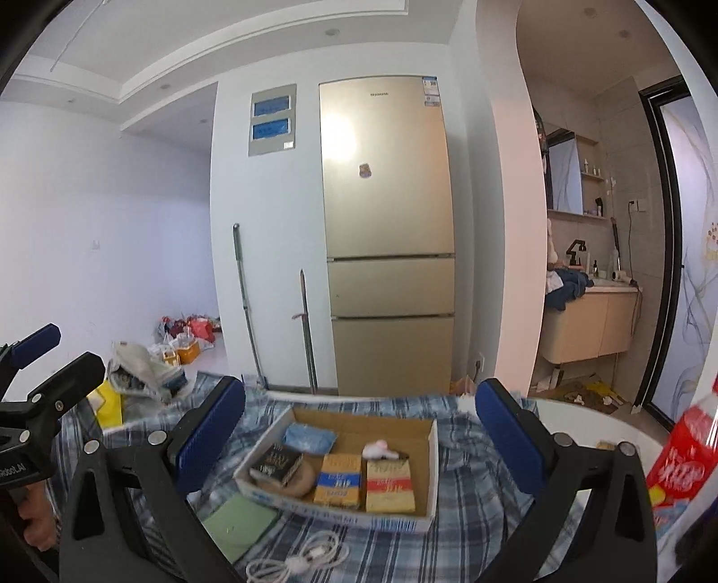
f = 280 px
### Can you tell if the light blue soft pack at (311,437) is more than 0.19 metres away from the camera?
Yes.

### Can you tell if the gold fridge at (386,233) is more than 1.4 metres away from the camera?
No.

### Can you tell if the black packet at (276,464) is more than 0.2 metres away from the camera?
Yes.

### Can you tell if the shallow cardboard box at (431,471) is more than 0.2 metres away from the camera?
Yes.

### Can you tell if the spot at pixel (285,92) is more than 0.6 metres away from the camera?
Yes.

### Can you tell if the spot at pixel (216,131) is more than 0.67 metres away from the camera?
Yes.

